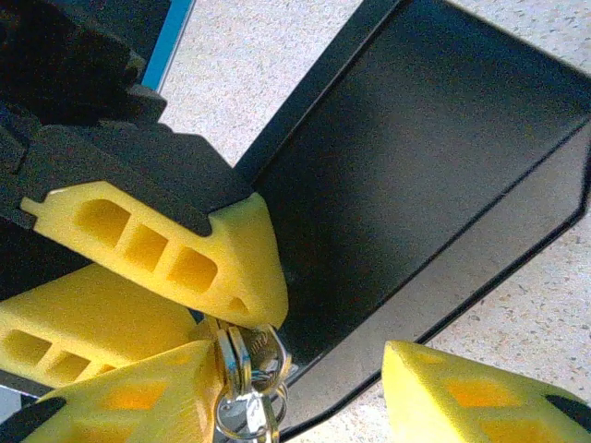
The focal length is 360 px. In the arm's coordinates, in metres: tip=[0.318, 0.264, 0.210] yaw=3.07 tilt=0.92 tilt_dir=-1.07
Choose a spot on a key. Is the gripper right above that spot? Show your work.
Key: at (260, 346)
Going straight down, the gripper lands at: (470, 337)
Error right in the image ≈ -0.012 m
Error up in the image ≈ 0.002 m
Image right, in the arm's axes = (cos(yaw), sin(yaw)) = (cos(3.07), sin(3.07)) = (-0.997, 0.072)
Image up, in the arm's axes = (-sin(yaw), cos(yaw)) = (-0.072, -0.997)
Move = error right × image right + error up × image up = -0.012 × (-0.997, 0.072) + 0.002 × (-0.072, -0.997) = (0.012, -0.003) m
Goal = tip + move = (0.318, 0.264) + (0.012, -0.003) = (0.330, 0.261) m
Length of the move = √(0.012² + (-0.003)²) = 0.012 m
Lined up (within 0.02 m)? 0.012 < 0.02, so yes
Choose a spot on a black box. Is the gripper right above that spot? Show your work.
Black box: at (416, 166)
Going straight down, the gripper lands at: (470, 337)
Error right in the image ≈ 0.027 m (as if seen from straight overhead; perspective puts the point's pixel left of the landing spot)
Error up in the image ≈ 0.054 m
Image right, in the arm's axes = (cos(yaw), sin(yaw)) = (cos(3.07), sin(3.07)) = (-0.997, 0.072)
Image up, in the arm's axes = (-sin(yaw), cos(yaw)) = (-0.072, -0.997)
Move = error right × image right + error up × image up = 0.027 × (-0.997, 0.072) + 0.054 × (-0.072, -0.997) = (-0.031, -0.052) m
Goal = tip + move = (0.318, 0.264) + (-0.031, -0.052) = (0.287, 0.212) m
Length of the move = √((-0.031)² + (-0.052)²) = 0.061 m
Lined up (within 0.02 m)? 0.061 ≥ 0.02, so no
